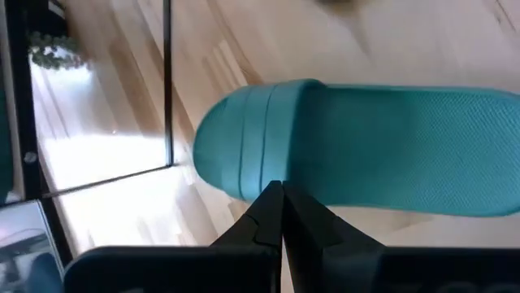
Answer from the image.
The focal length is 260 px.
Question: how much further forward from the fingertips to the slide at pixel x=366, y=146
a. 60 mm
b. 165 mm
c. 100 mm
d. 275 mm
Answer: a.

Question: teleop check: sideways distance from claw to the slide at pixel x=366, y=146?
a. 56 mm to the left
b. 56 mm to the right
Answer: b.

